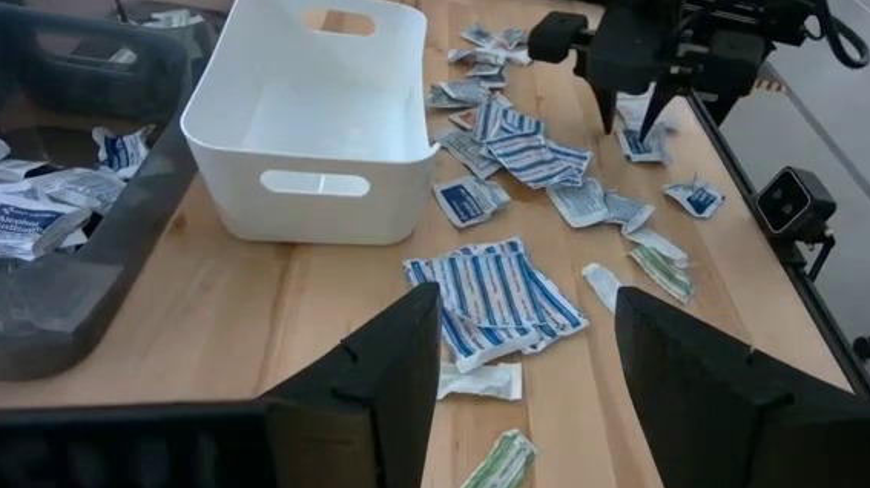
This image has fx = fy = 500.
- the white packet at <470, 197> depth value (m): 0.378
- the white packet at <470, 197> width (real) (m): 0.049
